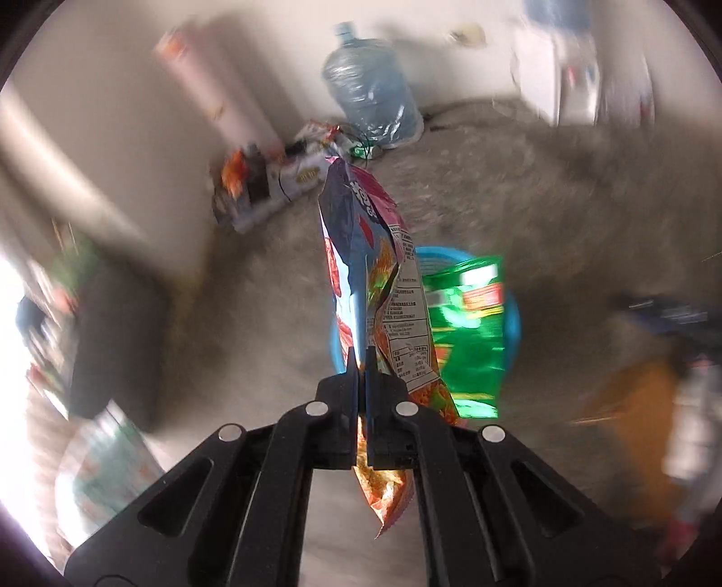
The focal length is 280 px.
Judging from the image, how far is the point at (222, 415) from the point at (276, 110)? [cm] 113.2 cm
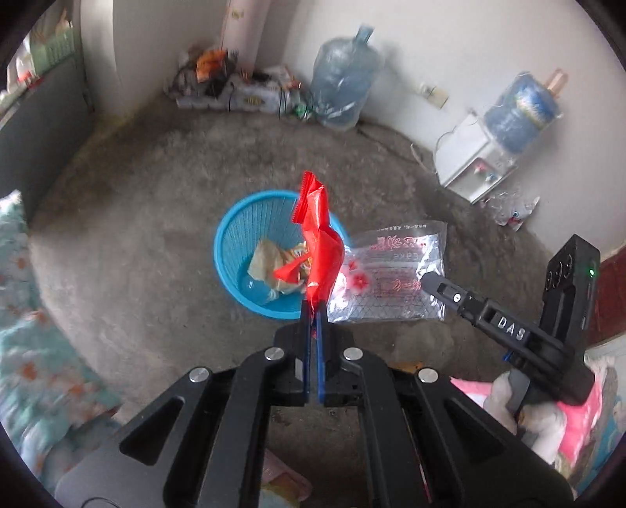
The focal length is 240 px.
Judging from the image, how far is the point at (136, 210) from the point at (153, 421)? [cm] 73.5 cm
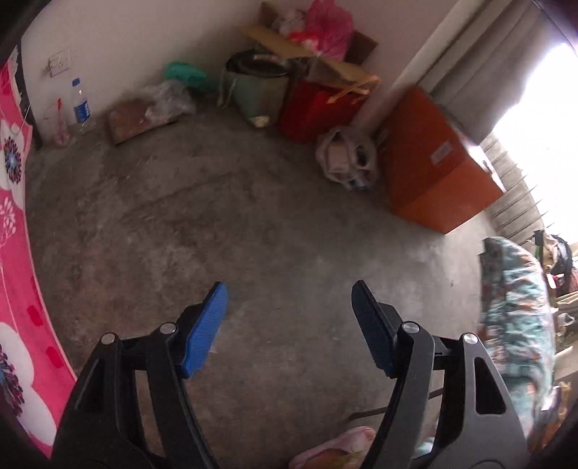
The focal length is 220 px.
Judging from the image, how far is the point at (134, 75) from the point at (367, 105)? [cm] 91.8 cm
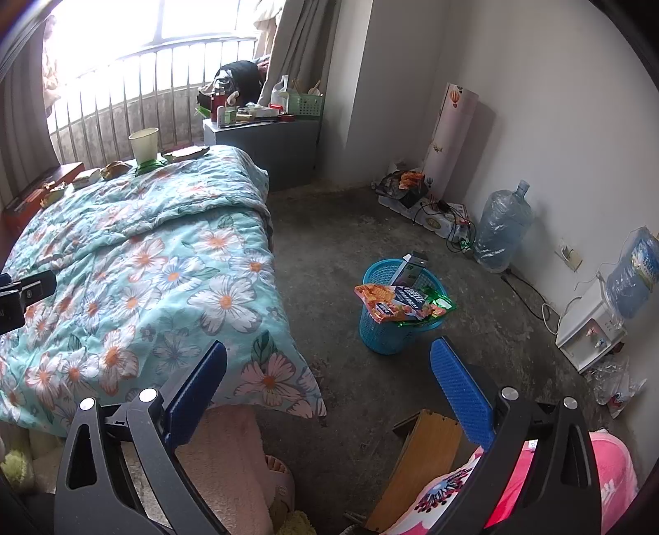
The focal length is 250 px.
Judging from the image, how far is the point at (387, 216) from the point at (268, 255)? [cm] 112.4 cm
